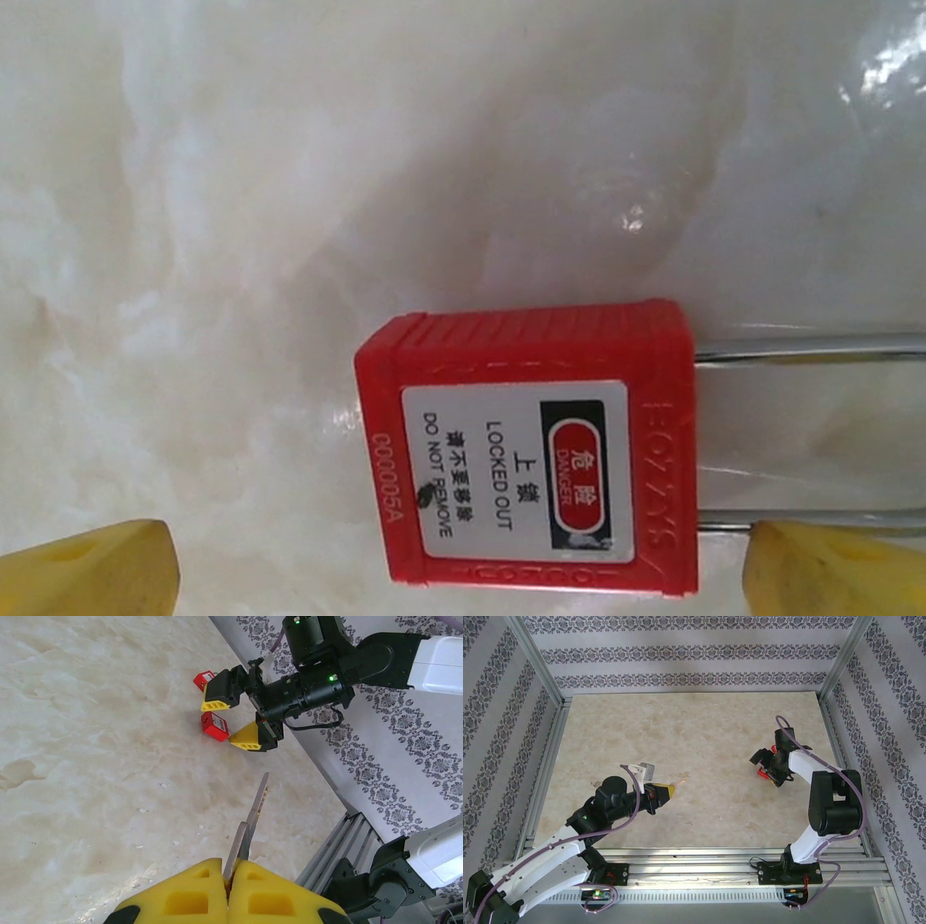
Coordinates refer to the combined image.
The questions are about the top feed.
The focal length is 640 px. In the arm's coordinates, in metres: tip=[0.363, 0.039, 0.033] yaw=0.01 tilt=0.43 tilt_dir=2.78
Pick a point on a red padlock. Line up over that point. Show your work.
Red padlock: at (532, 451)
Going straight down, the gripper lands at: (469, 539)
Offset right in the image ~ 0.009 m
Offset up in the image ~ 0.018 m
Image right, in the arm's axes = (cos(yaw), sin(yaw)) = (cos(0.01), sin(0.01)) = (1.000, 0.010)
Image up, in the arm's axes = (-sin(yaw), cos(yaw)) = (-0.010, 1.000)
Move = offset right * image right + offset up * image up = 0.009 * (1.000, 0.010) + 0.018 * (-0.010, 1.000) = (0.009, 0.018) m
Target = tip + move = (0.363, 0.039) + (0.009, 0.018) = (0.372, 0.057) m
Distance to move = sqrt(0.009**2 + 0.018**2) = 0.02012 m
Already lined up (within 0.02 m)? 0.02012 >= 0.02, so no
